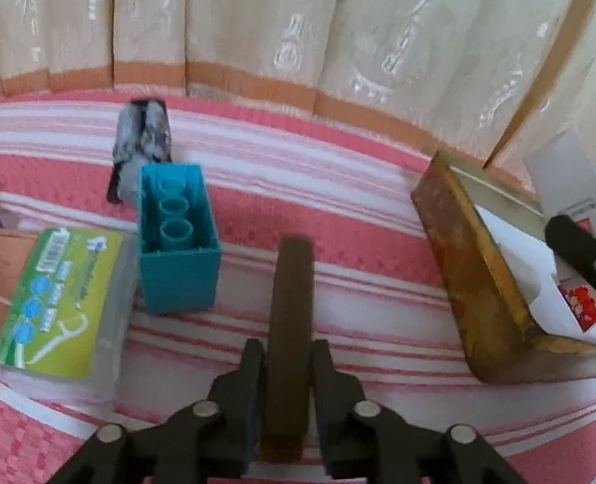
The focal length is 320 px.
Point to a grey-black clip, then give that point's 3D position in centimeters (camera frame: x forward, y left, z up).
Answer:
(143, 145), at (14.0, 7.7, 5.0)

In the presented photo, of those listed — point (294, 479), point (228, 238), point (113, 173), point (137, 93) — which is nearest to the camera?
point (294, 479)

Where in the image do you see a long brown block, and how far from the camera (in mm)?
(292, 309), 119 mm

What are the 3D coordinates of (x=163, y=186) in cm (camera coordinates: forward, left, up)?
(13.8, 6.3, 2.7)

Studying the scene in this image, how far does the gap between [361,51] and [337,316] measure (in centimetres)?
29.8

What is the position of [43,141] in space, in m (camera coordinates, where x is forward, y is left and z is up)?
(0.203, 0.226, 0.098)

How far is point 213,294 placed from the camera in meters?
0.128

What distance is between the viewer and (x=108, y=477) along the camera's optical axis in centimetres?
4.3

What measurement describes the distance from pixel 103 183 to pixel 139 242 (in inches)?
4.64

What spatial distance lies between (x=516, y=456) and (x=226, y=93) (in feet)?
1.425

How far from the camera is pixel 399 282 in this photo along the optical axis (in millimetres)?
195

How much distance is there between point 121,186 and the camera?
0.481 ft

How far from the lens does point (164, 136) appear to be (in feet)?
0.476

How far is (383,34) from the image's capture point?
28.5 centimetres

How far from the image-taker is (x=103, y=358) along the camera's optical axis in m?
0.087

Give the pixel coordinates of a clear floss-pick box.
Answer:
(59, 300)

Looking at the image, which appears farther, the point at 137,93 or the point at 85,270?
the point at 137,93

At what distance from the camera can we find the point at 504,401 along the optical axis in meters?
0.148

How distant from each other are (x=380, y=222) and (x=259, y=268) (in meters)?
0.114

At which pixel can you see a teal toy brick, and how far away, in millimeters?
[177, 248], 115 millimeters

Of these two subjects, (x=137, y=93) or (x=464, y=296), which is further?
(x=137, y=93)
